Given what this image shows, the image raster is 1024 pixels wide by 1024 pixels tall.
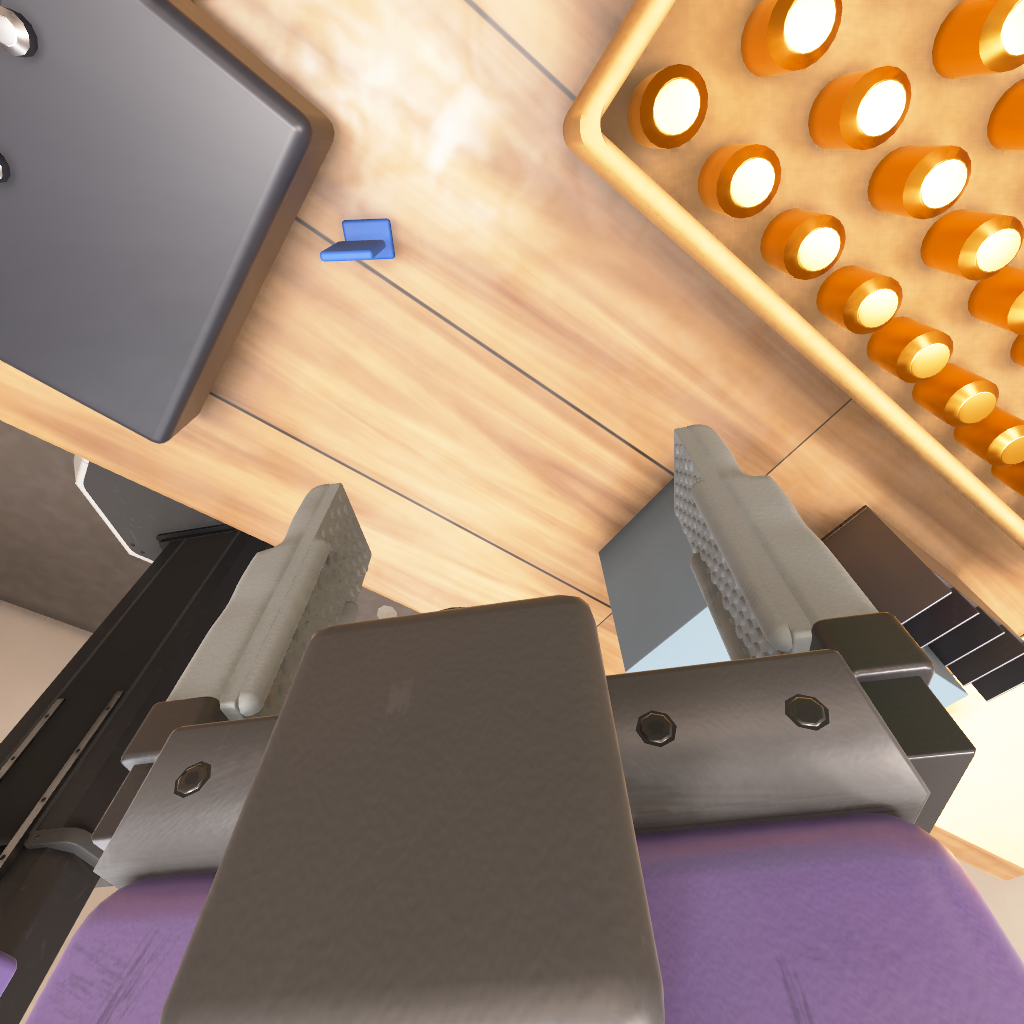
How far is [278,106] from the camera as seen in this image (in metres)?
0.246

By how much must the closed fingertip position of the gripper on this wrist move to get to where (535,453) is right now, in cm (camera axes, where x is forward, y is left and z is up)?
(25.4, -1.8, 4.0)

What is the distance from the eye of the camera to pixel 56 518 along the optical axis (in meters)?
1.343

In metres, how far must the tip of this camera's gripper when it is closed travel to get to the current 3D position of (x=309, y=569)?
0.061

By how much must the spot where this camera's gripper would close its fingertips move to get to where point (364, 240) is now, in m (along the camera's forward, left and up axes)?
(0.146, 0.084, 0.151)

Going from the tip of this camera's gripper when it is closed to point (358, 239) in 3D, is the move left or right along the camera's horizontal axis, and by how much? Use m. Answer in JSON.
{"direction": "left", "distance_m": 0.093}

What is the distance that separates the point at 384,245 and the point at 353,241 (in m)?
0.017

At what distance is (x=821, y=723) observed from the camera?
62 mm

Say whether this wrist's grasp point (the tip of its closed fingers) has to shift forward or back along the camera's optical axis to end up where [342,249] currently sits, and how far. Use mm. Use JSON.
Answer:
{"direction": "forward", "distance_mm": 121}

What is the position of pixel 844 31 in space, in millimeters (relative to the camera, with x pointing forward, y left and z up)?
(261, -163, 235)

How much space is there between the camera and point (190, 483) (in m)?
0.424

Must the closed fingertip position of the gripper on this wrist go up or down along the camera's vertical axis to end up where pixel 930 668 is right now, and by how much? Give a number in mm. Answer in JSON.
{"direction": "down", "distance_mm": 27}

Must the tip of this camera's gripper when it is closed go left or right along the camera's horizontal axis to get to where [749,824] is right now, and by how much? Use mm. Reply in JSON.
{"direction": "right", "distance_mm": 26}

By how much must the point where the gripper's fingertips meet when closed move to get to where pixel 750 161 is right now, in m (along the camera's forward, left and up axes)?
(0.101, -0.116, 0.166)

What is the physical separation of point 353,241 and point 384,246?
0.017 m

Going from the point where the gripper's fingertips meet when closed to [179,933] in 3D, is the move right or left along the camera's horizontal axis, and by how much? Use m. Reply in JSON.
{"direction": "left", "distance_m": 0.034}

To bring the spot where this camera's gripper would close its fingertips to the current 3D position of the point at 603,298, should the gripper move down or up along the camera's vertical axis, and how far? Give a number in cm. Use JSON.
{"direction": "up", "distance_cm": 13.4}

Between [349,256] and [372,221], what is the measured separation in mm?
56

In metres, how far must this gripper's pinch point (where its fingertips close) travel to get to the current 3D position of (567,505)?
0.285

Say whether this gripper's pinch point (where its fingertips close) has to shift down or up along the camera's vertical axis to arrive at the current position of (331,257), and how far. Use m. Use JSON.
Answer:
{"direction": "up", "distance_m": 0.128}
